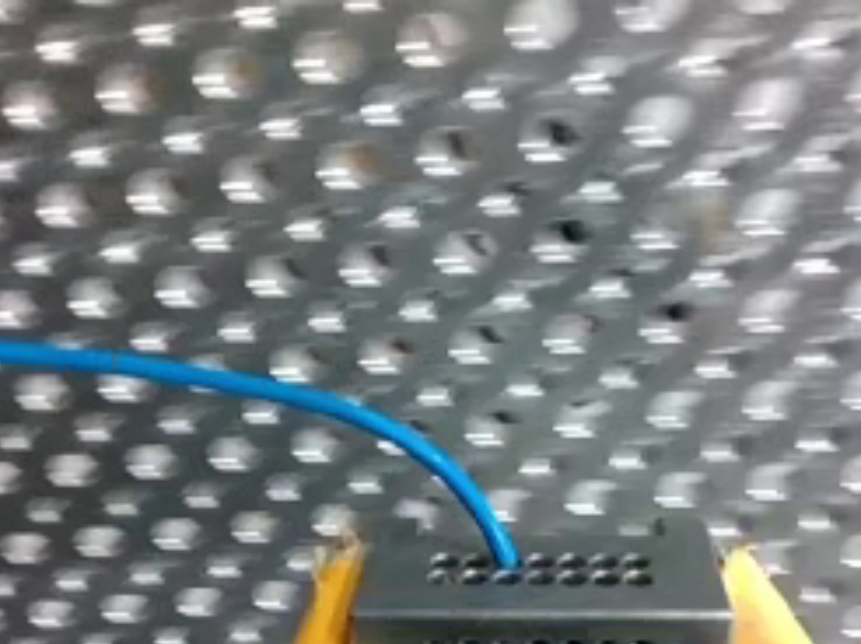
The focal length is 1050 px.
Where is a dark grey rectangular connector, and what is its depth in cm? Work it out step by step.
Position in the image: (586, 624)
Opposite edges: (355, 609), (729, 609)
Size in the image = 729 − 355 = 374 px
Actual size ≈ 4.3 cm
Depth = focal length × actual size ÷ size in the image = 1050 × 4.3 ÷ 374 = 12.1 cm
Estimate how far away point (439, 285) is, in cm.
21.7
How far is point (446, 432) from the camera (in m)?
0.233
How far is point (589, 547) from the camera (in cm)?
13.4
